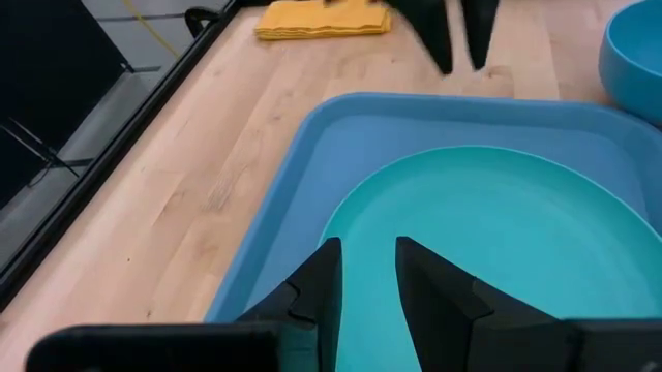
[request] right shift needed to reach the blue bowl at pixel (633,88)? (Y/N)
[reply] Y
[request] How much more must the gripper move forward for its fingers to be level with the blue bowl at pixel (633,88)?
[reply] 21.0 cm
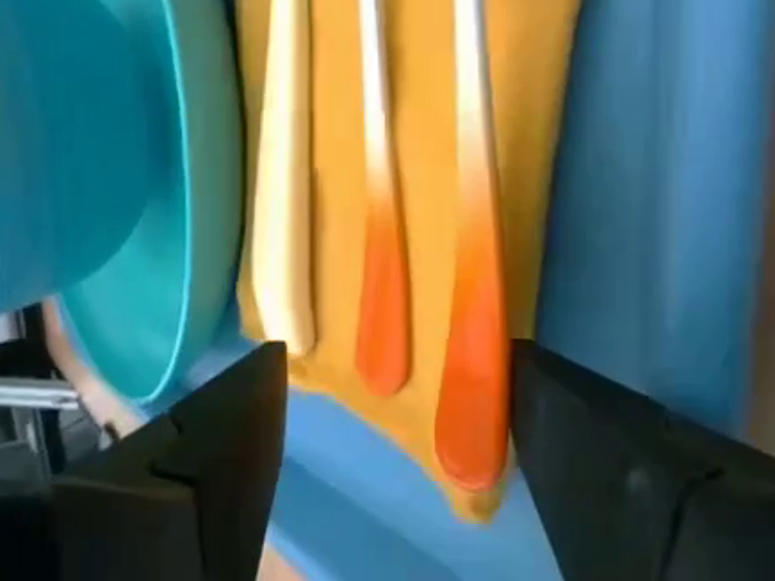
[request] right shift needed to reach the knife at pixel (282,218)? (Y/N)
[reply] N
[request] How much more must the gripper move forward for its fingers to be level with the knife at pixel (282,218)?
[reply] 6.9 cm
